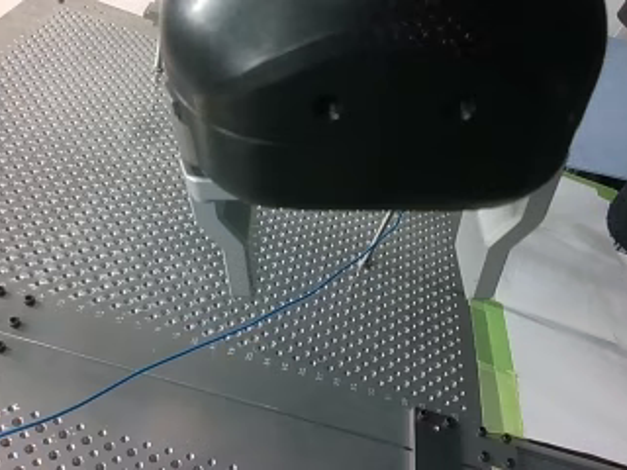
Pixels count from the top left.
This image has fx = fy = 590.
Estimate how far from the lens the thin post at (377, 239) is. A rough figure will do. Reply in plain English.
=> About 0.82 meters.
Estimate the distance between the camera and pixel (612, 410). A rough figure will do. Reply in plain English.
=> It's roughly 0.75 meters from the lens.
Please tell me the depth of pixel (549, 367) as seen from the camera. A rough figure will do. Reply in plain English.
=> 0.77 meters or so.
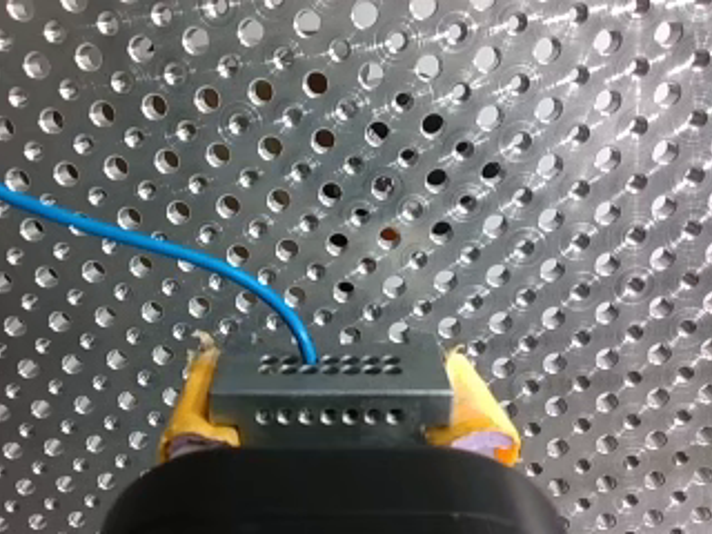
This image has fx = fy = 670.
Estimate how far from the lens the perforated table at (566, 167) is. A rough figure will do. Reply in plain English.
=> About 0.25 meters.
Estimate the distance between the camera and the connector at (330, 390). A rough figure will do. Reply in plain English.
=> It's roughly 0.11 meters from the lens.
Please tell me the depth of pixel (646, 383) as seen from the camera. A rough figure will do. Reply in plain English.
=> 0.28 meters or so.
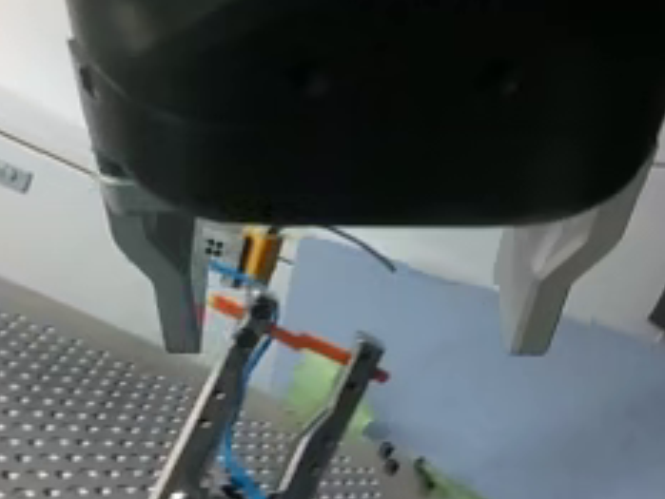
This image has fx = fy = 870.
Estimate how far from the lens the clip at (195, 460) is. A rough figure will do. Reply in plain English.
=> About 0.18 meters.
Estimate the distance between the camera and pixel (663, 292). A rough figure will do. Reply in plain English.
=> It's roughly 1.36 meters from the lens.
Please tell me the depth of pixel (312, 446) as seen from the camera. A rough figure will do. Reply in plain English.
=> 0.18 meters or so.
